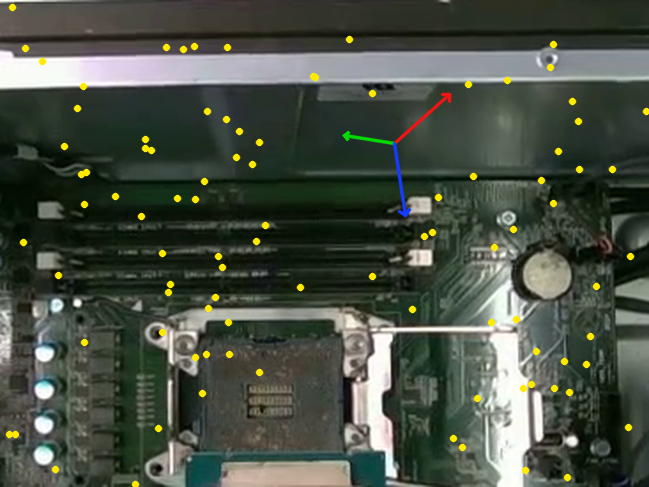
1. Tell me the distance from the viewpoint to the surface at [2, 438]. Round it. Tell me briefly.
Roughly 11 in.
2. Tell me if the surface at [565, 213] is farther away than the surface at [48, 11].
yep
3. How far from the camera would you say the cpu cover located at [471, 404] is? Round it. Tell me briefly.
Estimated at 12 in.
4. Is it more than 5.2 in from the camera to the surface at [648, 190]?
yep
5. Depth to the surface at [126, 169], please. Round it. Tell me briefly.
It's roughly 11 in from the lens.
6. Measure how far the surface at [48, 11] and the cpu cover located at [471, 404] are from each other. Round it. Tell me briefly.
I'd say 9 in.
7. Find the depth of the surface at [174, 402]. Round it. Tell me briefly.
It's 11 in away.
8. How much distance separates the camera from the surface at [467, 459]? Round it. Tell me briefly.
Maybe 11 in.
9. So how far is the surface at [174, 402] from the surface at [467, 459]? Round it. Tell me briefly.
I'd say 5 in.
